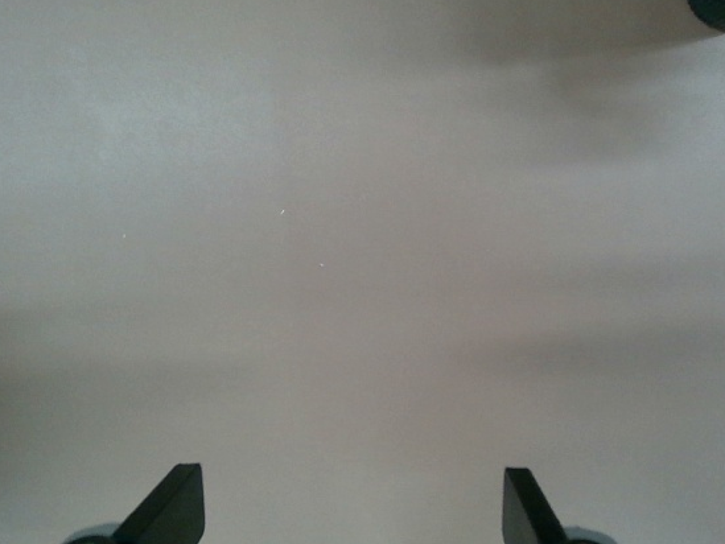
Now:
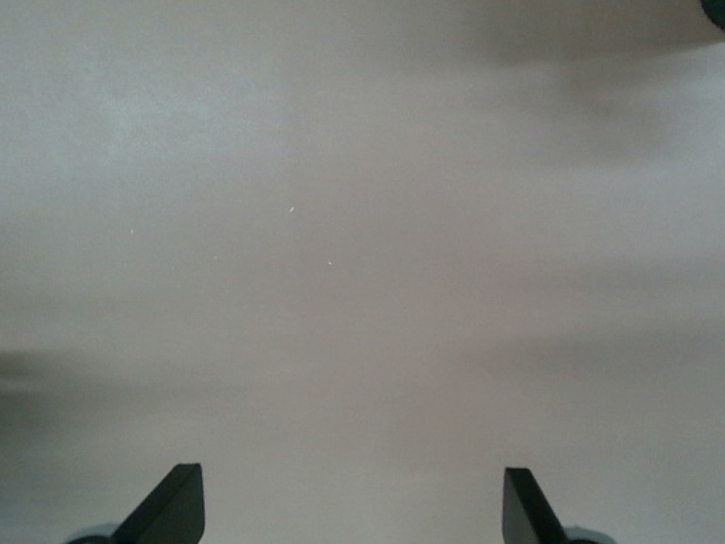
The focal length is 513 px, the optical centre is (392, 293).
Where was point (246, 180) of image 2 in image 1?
[237, 183]
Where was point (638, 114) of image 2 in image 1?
[627, 111]
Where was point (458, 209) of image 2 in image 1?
[450, 208]
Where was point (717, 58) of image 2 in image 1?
[705, 54]
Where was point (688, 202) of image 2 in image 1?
[679, 198]
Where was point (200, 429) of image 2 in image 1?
[195, 433]
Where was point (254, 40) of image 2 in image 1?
[242, 43]
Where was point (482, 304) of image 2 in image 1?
[475, 303]
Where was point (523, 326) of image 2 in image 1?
[517, 325]
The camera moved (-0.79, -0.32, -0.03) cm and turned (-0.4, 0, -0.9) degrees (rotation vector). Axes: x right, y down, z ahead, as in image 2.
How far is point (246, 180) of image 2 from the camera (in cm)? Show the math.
Same point in image 1: (237, 183)
Lens distortion: small
With the camera's turn undone = (237, 183) rotated by (0.4, 0, 0.9) degrees = (239, 177)
Disparity in x = 239 - 246 = -7 px, too small to triangulate
Depth: about 52.8 cm
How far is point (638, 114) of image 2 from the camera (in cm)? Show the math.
Same point in image 1: (627, 111)
Lens distortion: small
With the camera's turn undone = (627, 111) rotated by (0.4, 0, 0.9) degrees = (630, 111)
Disparity in x = 630 - 638 = -8 px, too small to triangulate
Depth: about 50.8 cm
